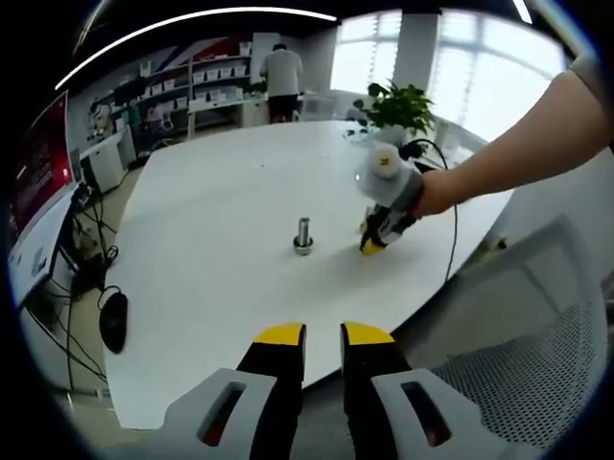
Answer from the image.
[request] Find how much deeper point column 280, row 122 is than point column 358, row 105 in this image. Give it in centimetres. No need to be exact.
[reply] 158 cm.
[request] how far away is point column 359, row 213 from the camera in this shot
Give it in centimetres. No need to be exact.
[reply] 46 cm.
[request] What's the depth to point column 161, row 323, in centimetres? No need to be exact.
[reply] 22 cm.
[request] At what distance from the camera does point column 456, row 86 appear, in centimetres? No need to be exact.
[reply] 157 cm.
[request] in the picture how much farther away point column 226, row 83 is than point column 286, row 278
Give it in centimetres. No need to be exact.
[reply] 307 cm.
